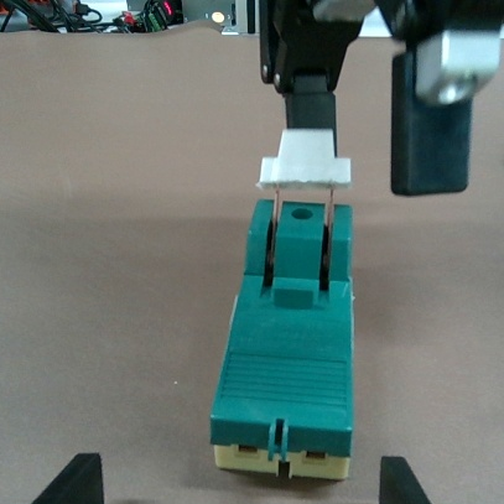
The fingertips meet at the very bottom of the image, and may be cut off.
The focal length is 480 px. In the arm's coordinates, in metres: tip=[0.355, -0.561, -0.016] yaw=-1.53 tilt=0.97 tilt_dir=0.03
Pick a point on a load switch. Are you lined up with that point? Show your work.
Load switch: pixel (286, 359)
Spot straight below the gripper: (241, 484)
Error right in the picture ≈ 0.016 m
Error up in the picture ≈ 0.024 m
Picture right, in the arm's axes = (cos(yaw), sin(yaw)) = (cos(-1.53), sin(-1.53)) = (0.041, -0.999)
Picture up, in the arm's axes = (-sin(yaw), cos(yaw)) = (0.999, 0.041)
Move = error right * picture right + error up * picture up = 0.016 * (0.041, -0.999) + 0.024 * (0.999, 0.041) = (0.025, -0.015) m
Goal = tip + move = (0.355, -0.561) + (0.025, -0.015) = (0.380, -0.576) m
Length of the move = sqrt(0.025^2 + (-0.015)^2) = 0.029 m
Lined up (within 0.02 m)? 0.029 >= 0.02, so no
